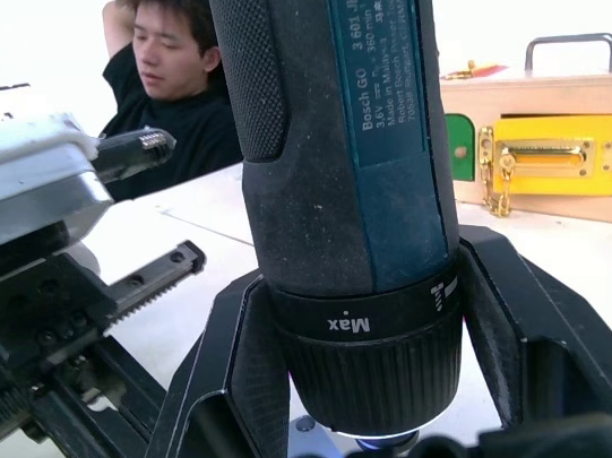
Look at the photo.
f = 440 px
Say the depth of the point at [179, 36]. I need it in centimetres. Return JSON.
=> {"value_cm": 87.4}
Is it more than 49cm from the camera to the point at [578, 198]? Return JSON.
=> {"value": false}
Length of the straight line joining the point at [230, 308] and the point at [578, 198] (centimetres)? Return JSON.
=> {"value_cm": 39.9}
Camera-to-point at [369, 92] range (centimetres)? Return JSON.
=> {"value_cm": 6.4}
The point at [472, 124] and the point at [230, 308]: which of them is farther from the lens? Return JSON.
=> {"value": "point at [472, 124]"}
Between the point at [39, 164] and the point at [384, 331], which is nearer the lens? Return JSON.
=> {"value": "point at [384, 331]"}
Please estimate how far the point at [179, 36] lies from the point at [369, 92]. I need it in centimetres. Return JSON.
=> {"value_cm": 92.1}
